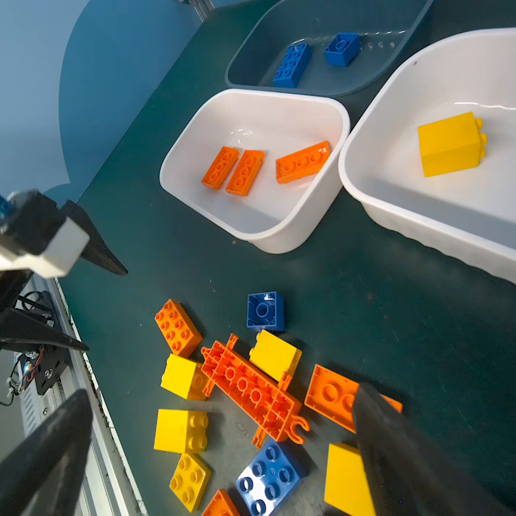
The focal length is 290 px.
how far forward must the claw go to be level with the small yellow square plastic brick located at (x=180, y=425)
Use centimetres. The small yellow square plastic brick located at (x=180, y=425): 10.8 cm.
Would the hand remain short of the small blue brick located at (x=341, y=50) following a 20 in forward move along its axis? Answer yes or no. no
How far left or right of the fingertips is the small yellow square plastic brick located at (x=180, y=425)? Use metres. Roughly 0.031 m left.
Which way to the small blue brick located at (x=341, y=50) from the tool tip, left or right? I'd say right.
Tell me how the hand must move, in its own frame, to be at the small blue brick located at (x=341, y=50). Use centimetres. In the end effector's own frame, reaching the small blue brick located at (x=341, y=50) takes a move of 17.0 cm right, 12.2 cm up and 38.0 cm forward.
